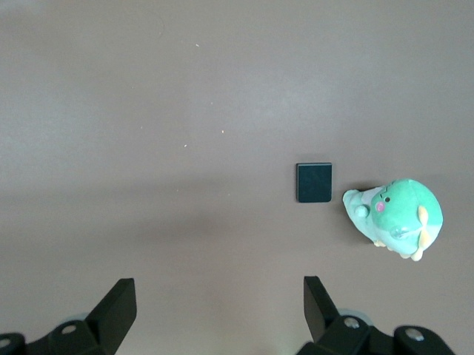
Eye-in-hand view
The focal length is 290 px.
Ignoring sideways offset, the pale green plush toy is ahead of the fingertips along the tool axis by 27.9 cm.
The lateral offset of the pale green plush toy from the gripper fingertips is 26.4 cm to the right.
